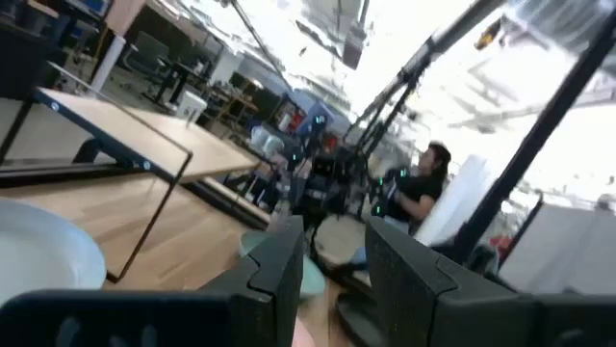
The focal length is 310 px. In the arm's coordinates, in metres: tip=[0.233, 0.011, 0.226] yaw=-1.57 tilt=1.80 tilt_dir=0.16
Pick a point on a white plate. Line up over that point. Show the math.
White plate: pixel (52, 259)
Where the gripper would land: below the picture
Error right in the picture ≈ -0.206 m
Error up in the picture ≈ 0.226 m
Picture right, in the arm's axes = (cos(yaw), sin(yaw)) = (cos(-1.57), sin(-1.57)) = (0.001, -1.000)
Picture up, in the arm's axes = (-sin(yaw), cos(yaw)) = (1.000, 0.001)
Move = error right * picture right + error up * picture up = -0.206 * (0.001, -1.000) + 0.226 * (1.000, 0.001) = (0.226, 0.206) m
New position = tip + move = (0.233, 0.011) + (0.226, 0.206) = (0.459, 0.217) m
Distance to move = sqrt(0.226^2 + 0.206^2) = 0.306 m
Lined up before moving (within 0.02 m)? 0.306 >= 0.02, so no
